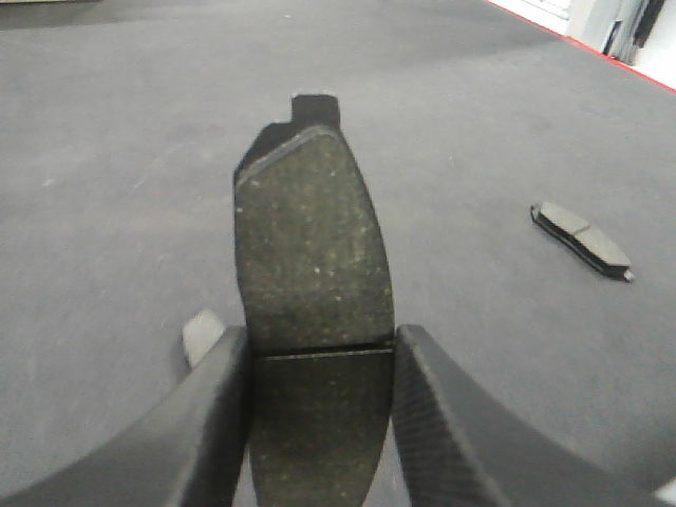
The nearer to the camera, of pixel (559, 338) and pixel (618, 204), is pixel (559, 338).
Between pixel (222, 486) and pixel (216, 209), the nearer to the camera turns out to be pixel (222, 486).
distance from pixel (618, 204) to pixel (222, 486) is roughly 595 mm
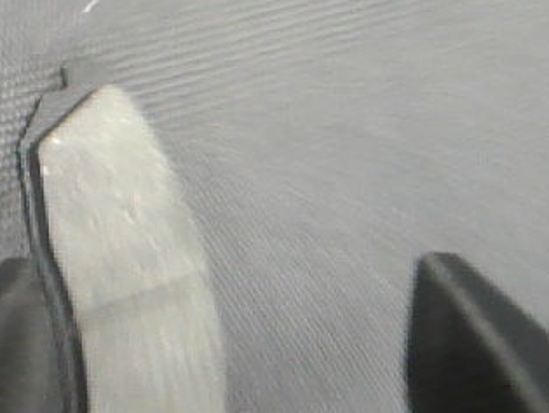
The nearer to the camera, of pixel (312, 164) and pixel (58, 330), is pixel (58, 330).
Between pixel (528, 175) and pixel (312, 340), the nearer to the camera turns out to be pixel (312, 340).
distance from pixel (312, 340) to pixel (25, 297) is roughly 140 mm
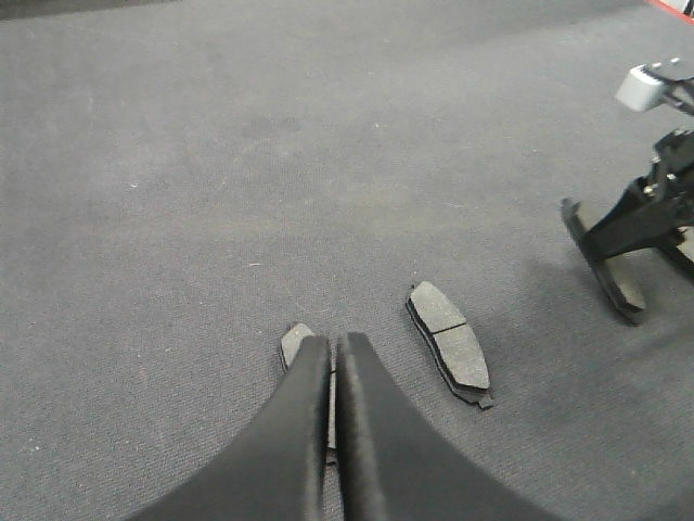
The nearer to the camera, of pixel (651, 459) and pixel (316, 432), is pixel (316, 432).
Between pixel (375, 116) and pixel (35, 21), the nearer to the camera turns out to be pixel (375, 116).
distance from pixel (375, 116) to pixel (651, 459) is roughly 435 mm
